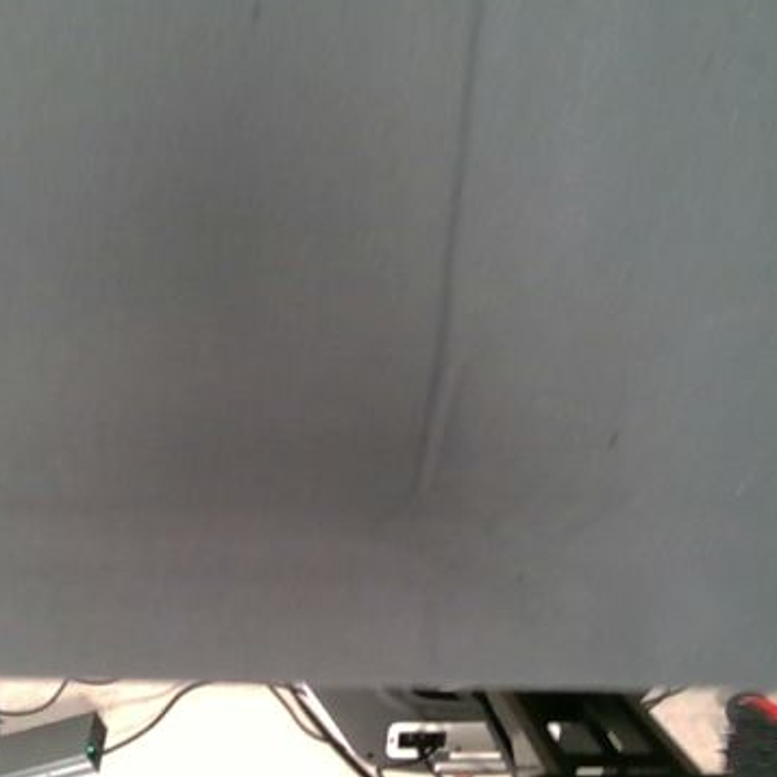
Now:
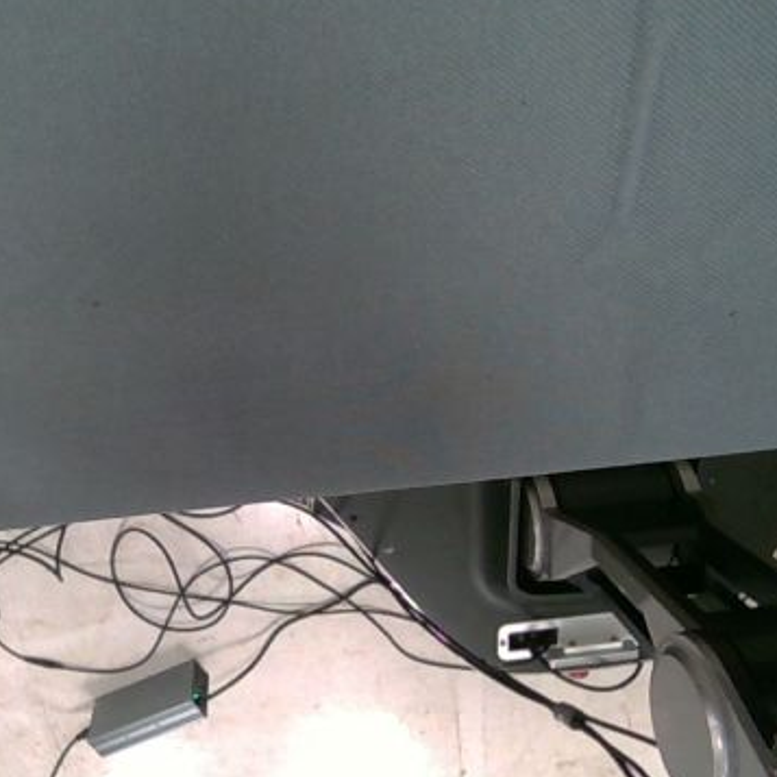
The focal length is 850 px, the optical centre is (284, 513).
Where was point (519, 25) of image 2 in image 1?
[333, 330]
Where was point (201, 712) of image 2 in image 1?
[94, 767]
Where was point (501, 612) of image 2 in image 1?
[395, 712]
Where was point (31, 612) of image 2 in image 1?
out of view
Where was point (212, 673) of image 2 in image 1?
[110, 728]
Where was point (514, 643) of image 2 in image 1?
[403, 741]
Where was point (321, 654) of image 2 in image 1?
[220, 719]
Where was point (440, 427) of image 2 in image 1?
[252, 640]
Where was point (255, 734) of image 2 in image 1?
out of view
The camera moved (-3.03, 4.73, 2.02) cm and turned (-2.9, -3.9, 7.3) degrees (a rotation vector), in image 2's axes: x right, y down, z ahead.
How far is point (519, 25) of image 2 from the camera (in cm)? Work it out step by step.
Match in image 1: (333, 330)
Lens distortion: small
Corrected for the turn = (333, 330) rotated by (2.9, 3.9, -7.3) degrees = (365, 275)
Disparity in y = 275 - 25 = 250 px
Pixels from centre = 275 - 513 = -238 px
Depth = (focal length * move down - pixels from centre * move ahead) / disparity = (850 * 4.73 - (-238) * 2.02) / 250 = (4020.5 - (-480.76)) / 250 = 4501.26 / 250 = 18.0 cm
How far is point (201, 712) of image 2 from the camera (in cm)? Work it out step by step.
Match in image 1: (94, 767)
Lens distortion: small
Corrected for the turn = (94, 767) rotated by (2.9, 3.9, -7.3) degrees = (186, 736)
Disparity in y = 736 - 712 = 24 px
Pixels from centre = 736 - 513 = 223 px
Depth = (focal length * move down - pixels from centre * move ahead) / disparity = (850 * 4.73 - 223 * 2.02) / 24 = (4020.5 - 450.46) / 24 = 3570.04 / 24 = 148.8 cm
